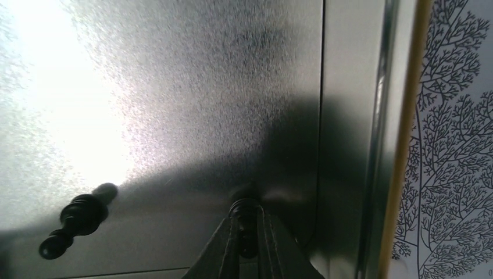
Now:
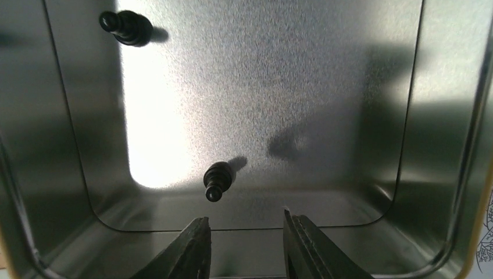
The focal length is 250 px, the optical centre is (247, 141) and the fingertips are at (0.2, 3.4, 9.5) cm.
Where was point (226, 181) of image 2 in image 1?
[84, 224]
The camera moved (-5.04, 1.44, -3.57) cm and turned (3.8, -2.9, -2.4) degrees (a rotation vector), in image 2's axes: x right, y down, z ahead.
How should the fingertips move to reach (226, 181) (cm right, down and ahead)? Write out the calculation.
In image 1: (84, 224)
Lens distortion: small
Without the rotation = (84, 224) rotated by (-3.8, 2.9, 2.4) degrees = (94, 233)
Disparity in x = 94 − 226 = -132 px
Pixels from centre = 94 − 247 = -153 px
Depth = (focal length × move right − pixels from centre × move ahead) / disparity = (250 × (-5.04) − (-153) × (-3.57)) / (-132) = (-1260 − 546.21) / (-132) = -1806.21 / (-132) = 13.7 cm
Right of the camera = (x − centre x) × depth / focal length = (226 − 247) × 13.7 / 250 = -1.2 cm
Down from the camera = (y − centre y) × depth / focal length = (181 − 141) × 13.7 / 250 = 2.2 cm
From the fingertips = (right, down, depth) − fingertips = (-1.2, 2.2, 13.7) − (0.2, 3.4, 9.5) = (-1.4, -1.2, 4.2) cm
Between the fingers? no
